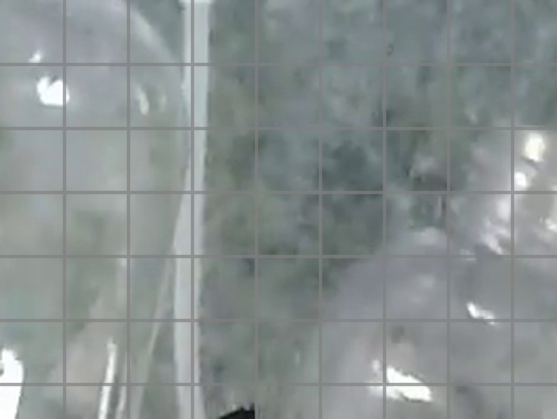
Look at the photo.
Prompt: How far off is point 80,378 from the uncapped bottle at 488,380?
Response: 5.9 centimetres

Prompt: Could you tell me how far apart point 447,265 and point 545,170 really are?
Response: 1.9 centimetres

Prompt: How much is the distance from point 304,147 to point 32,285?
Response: 4.2 centimetres

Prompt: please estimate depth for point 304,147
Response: 12.9 centimetres

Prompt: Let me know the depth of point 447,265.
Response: 13.2 centimetres

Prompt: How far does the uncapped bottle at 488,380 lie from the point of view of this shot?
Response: 13.4 centimetres

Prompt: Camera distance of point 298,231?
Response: 13.1 centimetres

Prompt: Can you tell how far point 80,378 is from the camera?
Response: 13.5 centimetres

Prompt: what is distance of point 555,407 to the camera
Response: 13.5 centimetres

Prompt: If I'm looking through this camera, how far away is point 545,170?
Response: 12.9 centimetres

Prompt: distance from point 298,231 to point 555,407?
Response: 4.6 centimetres

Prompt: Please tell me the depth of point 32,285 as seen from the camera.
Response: 13.3 centimetres

